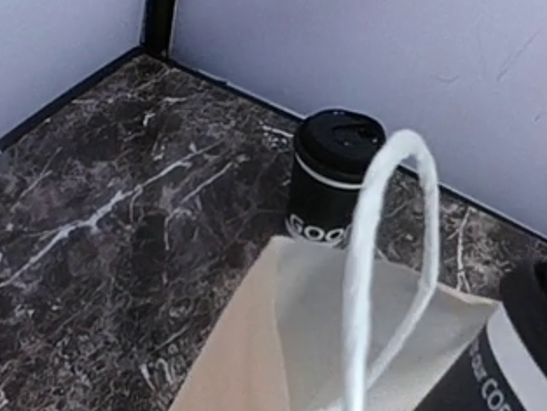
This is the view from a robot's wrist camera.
Along the viewing direction, how far away is the point at (x=49, y=285)?
A. 20 in B. 36 in C. 6 in D. 11 in
-> A
Depth of the point at (x=453, y=70) from the viewer?
A. 45 in B. 27 in
-> B
Please compute the straight-line distance between the point at (x=533, y=383) and the point at (x=49, y=285).
A. 79 in B. 18 in C. 38 in
-> B
How far away from the viewer does the point at (x=474, y=389) sit?
A. 7 in B. 5 in
-> B
How far from the camera would you say the point at (x=498, y=375) is?
A. 3 in B. 1 in C. 2 in D. 4 in
-> D
Along the optical axis, what's the offset from the point at (x=533, y=383) to the point at (x=297, y=161)?
A. 7 in B. 17 in C. 5 in D. 11 in
-> B
